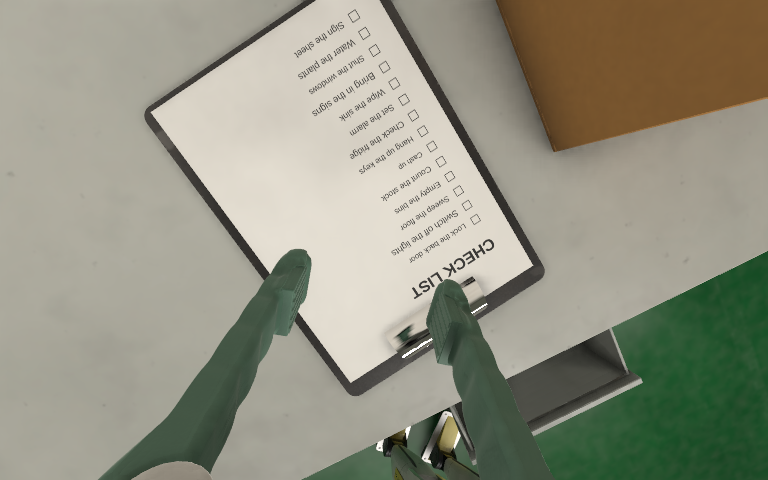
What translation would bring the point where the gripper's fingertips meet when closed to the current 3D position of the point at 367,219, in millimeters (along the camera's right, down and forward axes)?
(-7, -49, 97)

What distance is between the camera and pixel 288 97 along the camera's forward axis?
253 mm

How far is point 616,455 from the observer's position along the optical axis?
1.224 meters

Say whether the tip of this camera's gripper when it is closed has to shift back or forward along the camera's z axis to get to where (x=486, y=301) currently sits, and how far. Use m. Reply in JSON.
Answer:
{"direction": "forward", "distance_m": 0.116}

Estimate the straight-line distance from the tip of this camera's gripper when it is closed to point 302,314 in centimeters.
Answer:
13.2

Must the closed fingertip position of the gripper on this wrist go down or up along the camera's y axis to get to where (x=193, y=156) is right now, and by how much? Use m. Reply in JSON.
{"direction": "up", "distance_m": 0.101}

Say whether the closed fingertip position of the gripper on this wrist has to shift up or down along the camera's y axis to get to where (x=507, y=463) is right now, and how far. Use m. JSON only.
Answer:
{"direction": "down", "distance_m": 0.031}

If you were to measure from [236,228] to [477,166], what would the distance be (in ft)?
0.735

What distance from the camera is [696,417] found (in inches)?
48.17

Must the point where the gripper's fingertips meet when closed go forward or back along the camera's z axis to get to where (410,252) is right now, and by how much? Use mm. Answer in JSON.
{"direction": "forward", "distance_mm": 103}

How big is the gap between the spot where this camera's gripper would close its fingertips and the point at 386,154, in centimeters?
13.9

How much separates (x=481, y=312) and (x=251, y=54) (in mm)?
307

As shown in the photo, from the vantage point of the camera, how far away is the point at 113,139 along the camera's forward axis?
253 mm

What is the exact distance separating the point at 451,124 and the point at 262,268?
0.703 feet

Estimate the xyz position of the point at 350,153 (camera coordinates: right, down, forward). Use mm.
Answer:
(-29, -76, 263)

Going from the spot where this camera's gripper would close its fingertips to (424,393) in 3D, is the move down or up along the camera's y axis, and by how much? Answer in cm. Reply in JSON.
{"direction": "down", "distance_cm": 12.5}

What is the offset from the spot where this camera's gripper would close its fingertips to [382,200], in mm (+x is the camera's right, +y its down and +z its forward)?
(6, -66, 96)

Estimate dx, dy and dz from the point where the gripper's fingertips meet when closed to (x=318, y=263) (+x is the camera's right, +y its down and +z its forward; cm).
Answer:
(-5.3, -0.8, 10.0)

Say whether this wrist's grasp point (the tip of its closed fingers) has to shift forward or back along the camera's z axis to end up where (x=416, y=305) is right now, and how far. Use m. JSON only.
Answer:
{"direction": "forward", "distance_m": 0.111}

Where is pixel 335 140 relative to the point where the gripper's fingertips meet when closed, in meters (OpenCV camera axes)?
(-0.035, -0.117, 0.086)
